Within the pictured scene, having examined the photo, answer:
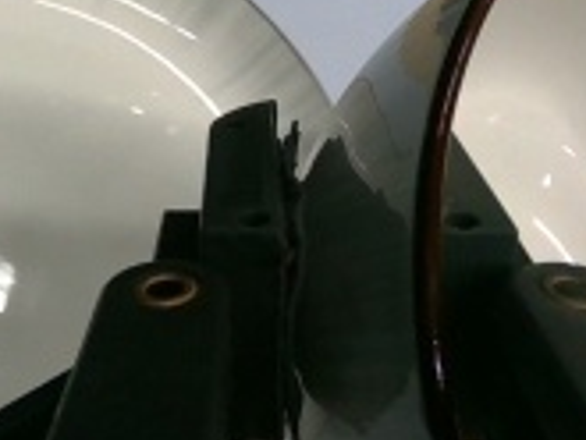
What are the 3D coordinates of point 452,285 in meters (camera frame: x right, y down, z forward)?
(0.016, 0.007, 0.081)

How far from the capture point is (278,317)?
83 mm

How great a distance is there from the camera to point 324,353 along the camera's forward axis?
0.09m

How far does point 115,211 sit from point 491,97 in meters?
0.11

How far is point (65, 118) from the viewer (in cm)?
22.3

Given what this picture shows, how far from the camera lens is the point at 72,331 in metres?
0.20

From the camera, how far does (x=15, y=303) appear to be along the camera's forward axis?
19.2cm

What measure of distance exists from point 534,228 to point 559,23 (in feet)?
0.15

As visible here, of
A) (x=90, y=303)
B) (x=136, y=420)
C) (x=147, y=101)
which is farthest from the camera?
(x=147, y=101)

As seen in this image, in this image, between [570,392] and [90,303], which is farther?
[90,303]

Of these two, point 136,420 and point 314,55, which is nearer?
point 136,420

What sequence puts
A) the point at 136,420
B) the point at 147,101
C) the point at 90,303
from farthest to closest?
the point at 147,101 → the point at 90,303 → the point at 136,420

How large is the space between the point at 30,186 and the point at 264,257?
0.14 m

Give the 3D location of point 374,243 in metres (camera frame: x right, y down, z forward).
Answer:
(0.009, 0.002, 0.083)

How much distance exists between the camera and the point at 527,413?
69 millimetres

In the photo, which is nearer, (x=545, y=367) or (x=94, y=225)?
(x=545, y=367)

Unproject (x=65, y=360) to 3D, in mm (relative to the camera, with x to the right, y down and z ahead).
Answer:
(-56, 34, 191)

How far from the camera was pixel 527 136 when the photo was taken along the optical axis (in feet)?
0.56

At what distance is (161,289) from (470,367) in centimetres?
3.2

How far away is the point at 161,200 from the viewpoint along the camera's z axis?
0.740ft

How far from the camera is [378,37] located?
0.32 m

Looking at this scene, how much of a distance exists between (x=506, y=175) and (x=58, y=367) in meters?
0.12

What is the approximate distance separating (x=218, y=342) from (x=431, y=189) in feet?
0.09
